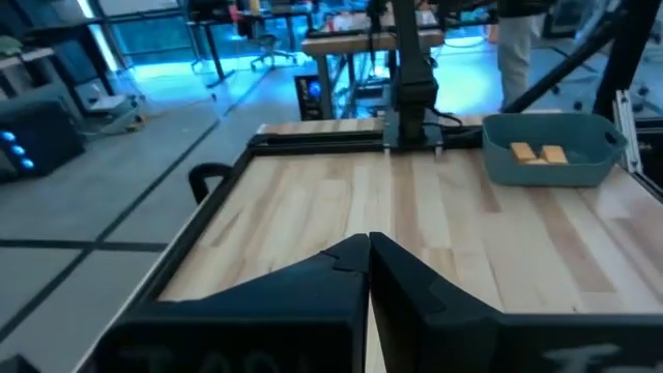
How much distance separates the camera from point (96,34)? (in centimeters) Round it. Roughly 420 centimeters.
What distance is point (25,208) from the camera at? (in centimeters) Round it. Roughly 245 centimeters.
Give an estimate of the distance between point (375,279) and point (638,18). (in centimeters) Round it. Roughly 74 centimeters.
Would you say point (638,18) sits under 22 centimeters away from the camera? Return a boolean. False
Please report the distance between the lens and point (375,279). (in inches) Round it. Roughly 4 inches.
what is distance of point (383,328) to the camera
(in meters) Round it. Roughly 0.08 meters.
